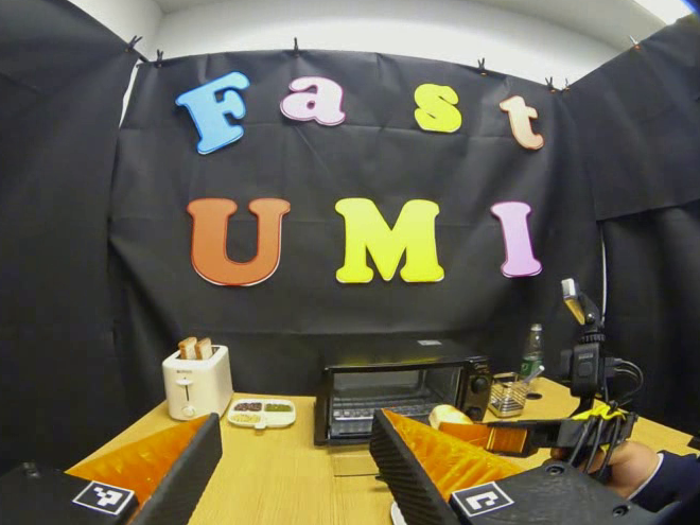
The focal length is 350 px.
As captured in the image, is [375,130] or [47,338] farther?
[375,130]

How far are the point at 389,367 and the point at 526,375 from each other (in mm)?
483

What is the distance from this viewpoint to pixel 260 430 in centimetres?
59.5

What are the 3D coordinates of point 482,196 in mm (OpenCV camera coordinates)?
(452, -250, 1069)

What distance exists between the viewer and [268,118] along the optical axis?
39.36 inches

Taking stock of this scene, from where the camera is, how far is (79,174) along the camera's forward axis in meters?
0.664

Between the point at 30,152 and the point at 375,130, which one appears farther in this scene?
the point at 375,130

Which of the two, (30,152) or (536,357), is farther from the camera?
(536,357)

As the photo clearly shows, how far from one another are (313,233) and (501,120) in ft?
2.924

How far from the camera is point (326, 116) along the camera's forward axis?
1.038m

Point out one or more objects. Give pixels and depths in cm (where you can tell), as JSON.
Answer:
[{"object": "small compartment tray", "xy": [262, 412], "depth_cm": 66.5}, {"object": "croissant", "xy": [445, 416]}, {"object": "oven", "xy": [398, 397], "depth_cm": 69.8}, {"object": "white toaster", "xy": [196, 381], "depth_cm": 58.2}]

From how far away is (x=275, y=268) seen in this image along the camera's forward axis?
0.953 meters

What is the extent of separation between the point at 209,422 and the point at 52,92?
3.313 feet

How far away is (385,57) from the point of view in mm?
1112

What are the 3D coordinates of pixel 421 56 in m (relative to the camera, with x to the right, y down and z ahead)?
(0.342, -0.991, 1.178)

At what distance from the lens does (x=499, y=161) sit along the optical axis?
108.4cm

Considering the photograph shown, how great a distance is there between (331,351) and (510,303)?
0.686 meters

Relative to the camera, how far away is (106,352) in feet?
2.409
